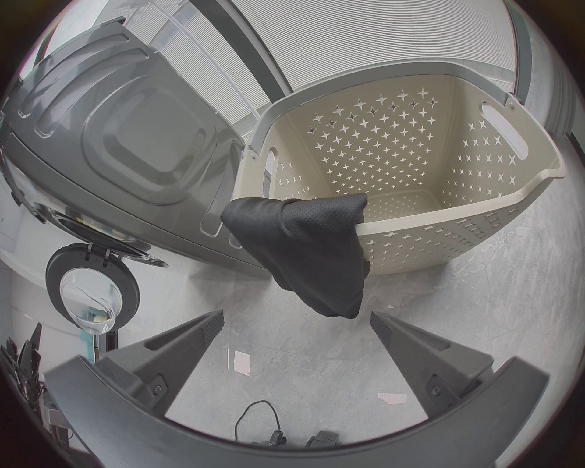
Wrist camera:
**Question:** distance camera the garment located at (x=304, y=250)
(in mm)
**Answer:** About 110 millimeters from the camera.

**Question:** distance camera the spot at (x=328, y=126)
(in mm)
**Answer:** About 261 millimeters from the camera.

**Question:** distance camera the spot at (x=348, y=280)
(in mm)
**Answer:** About 139 millimeters from the camera.

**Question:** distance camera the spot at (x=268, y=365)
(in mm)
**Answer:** About 394 millimeters from the camera.

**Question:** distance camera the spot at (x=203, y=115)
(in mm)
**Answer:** About 304 millimeters from the camera.

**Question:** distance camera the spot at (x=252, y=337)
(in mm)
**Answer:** About 457 millimeters from the camera.

